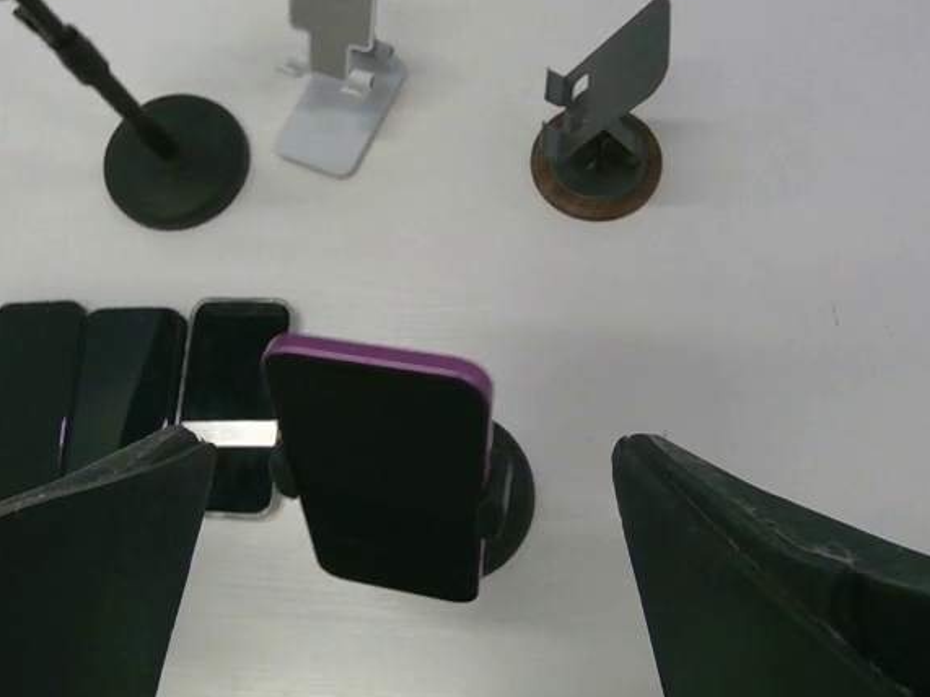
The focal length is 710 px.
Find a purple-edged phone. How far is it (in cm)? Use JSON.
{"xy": [381, 409], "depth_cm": 21.4}
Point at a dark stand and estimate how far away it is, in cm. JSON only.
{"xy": [179, 145], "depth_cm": 52.6}
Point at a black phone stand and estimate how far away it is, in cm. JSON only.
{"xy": [495, 504], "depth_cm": 23.8}
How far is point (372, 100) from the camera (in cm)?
53.7
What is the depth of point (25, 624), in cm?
8.1
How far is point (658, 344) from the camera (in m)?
0.47
